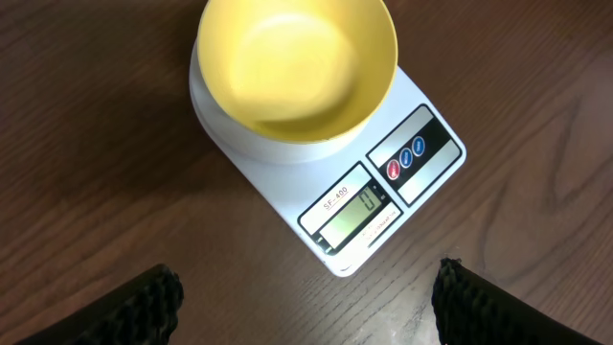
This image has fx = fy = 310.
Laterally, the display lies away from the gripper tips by 2in right.
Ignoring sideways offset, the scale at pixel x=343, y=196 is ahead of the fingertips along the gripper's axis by 5in.
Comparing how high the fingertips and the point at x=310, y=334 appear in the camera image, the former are higher.
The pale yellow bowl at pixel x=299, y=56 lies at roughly 9in from the camera.
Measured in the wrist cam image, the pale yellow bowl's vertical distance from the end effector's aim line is 2in up.
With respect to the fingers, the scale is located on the right.
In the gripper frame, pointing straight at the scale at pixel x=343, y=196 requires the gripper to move down.
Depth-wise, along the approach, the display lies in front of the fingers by 5in.
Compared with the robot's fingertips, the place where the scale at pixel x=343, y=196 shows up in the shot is higher.
